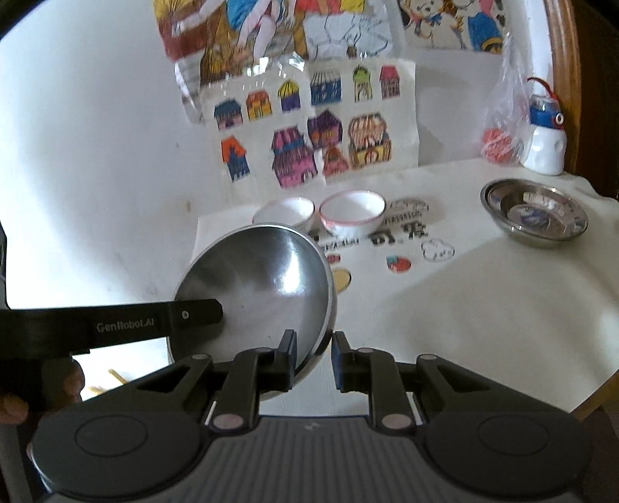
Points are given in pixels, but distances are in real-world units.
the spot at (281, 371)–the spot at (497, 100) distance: 59.5 cm
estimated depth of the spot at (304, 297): 17.8 cm
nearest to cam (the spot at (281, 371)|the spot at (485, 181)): The spot at (281, 371)
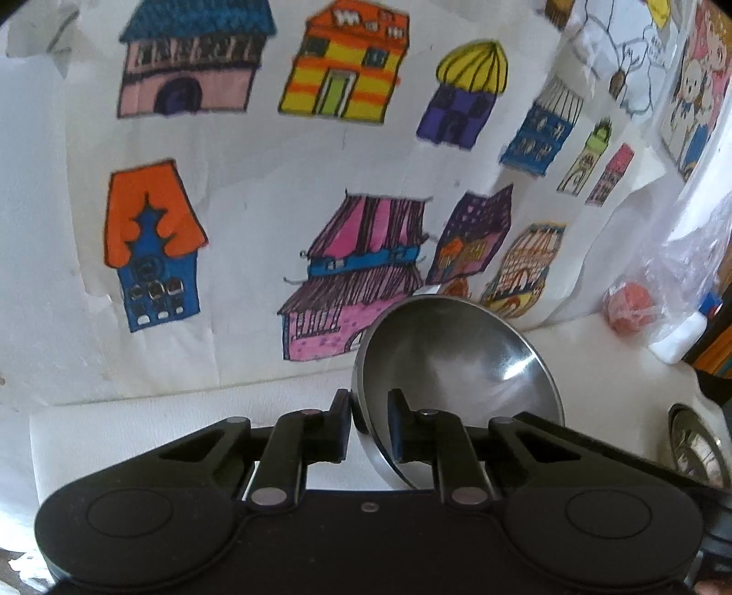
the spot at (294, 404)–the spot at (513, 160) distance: 18.9 cm
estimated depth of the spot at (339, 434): 10.1 cm
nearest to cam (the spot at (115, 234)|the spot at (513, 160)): The spot at (115, 234)
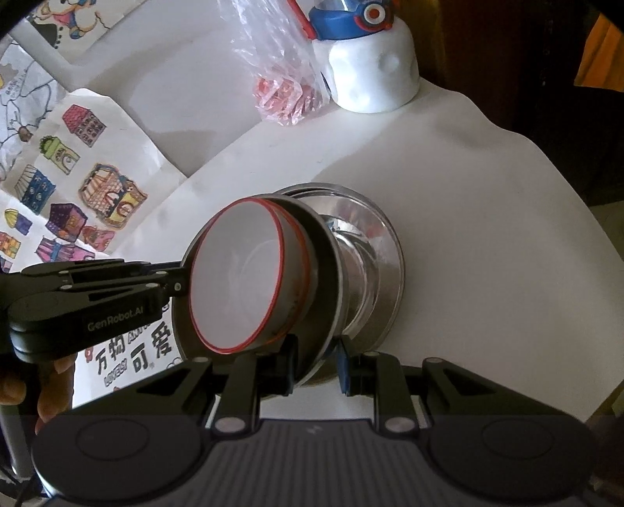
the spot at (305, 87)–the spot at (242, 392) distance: 32.1 cm
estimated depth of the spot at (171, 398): 6.2 cm
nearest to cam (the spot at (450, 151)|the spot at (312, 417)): The spot at (312, 417)
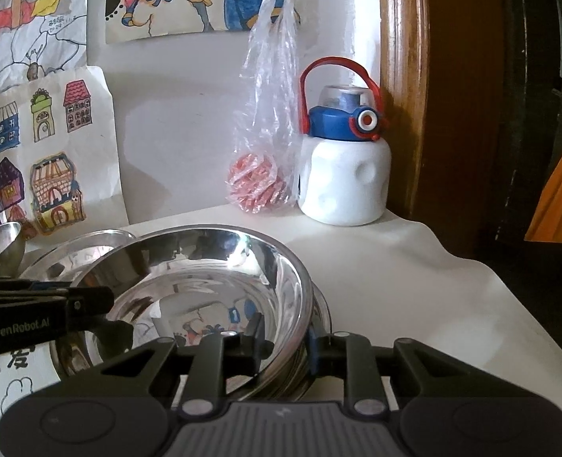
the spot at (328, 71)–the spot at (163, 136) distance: 24.0 cm
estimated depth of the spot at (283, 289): 17.3 cm
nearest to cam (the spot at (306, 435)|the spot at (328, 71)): The spot at (306, 435)
